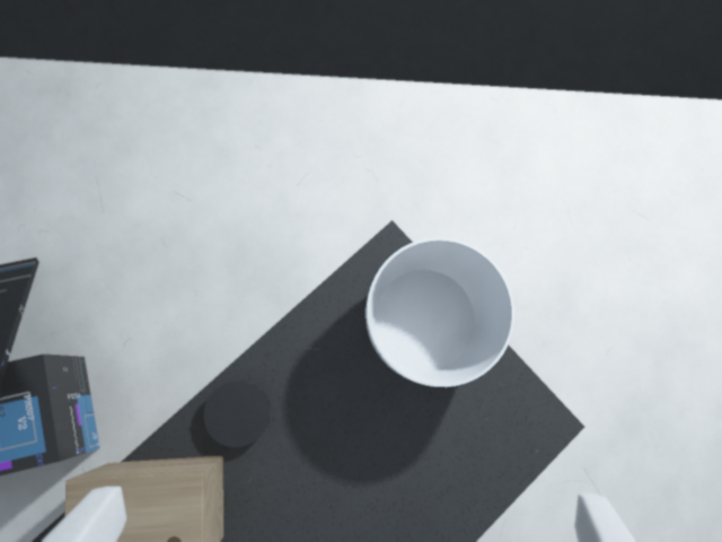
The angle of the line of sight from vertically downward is 10°.
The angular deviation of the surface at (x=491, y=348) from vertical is 4°.
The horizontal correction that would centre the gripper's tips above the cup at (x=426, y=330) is 91 mm.
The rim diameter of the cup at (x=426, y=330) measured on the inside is 92 mm.
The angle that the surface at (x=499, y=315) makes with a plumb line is 4°.
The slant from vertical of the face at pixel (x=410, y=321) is 90°.
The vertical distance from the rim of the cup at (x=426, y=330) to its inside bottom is 70 mm.
